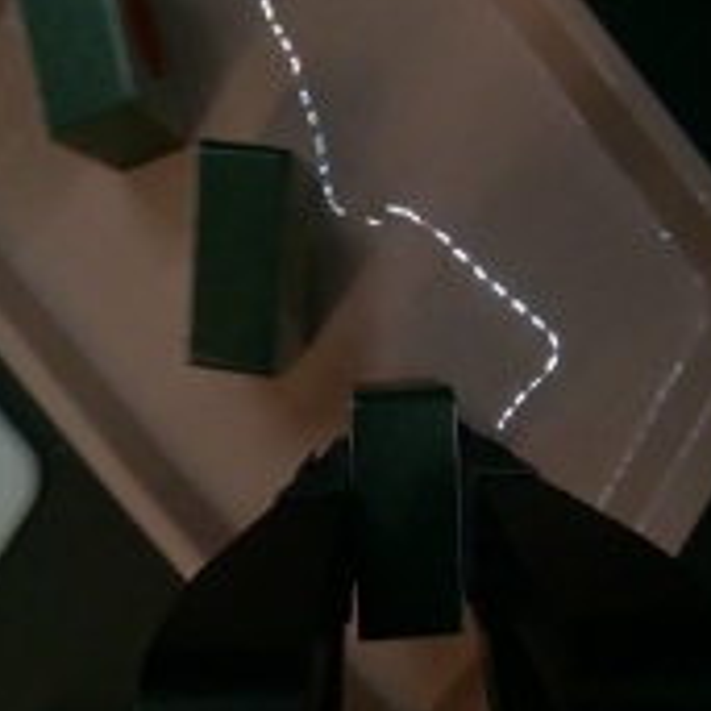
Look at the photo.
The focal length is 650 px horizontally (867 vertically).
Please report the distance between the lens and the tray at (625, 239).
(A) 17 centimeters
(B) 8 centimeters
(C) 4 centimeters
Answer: (A) 17 centimeters
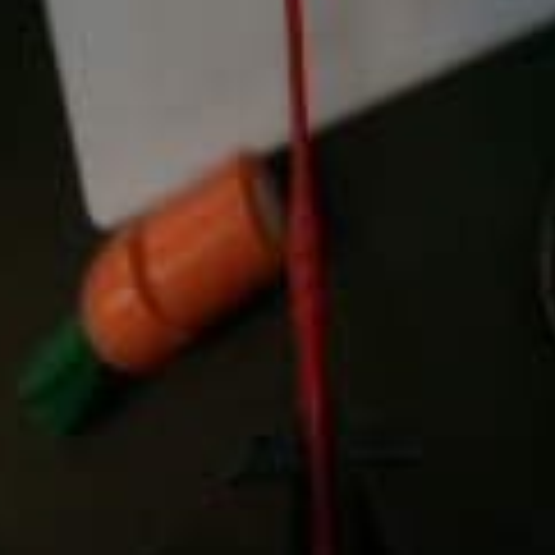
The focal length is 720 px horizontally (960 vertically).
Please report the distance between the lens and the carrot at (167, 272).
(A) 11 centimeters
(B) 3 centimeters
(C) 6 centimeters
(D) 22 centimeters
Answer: (D) 22 centimeters
